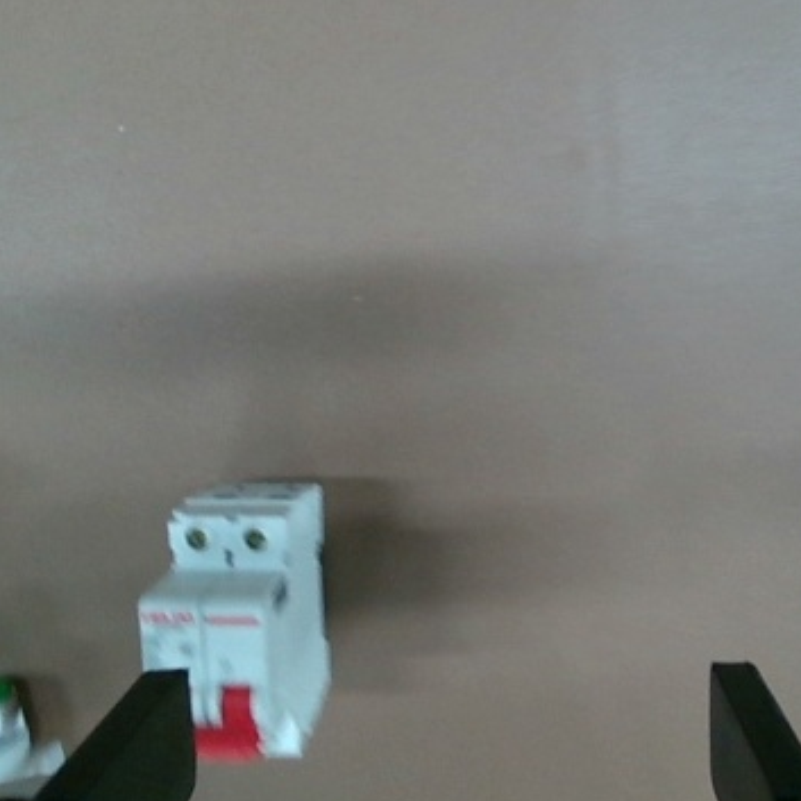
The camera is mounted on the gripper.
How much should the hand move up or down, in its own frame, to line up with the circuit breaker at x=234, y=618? Down 21 mm
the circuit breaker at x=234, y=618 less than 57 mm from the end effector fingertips No
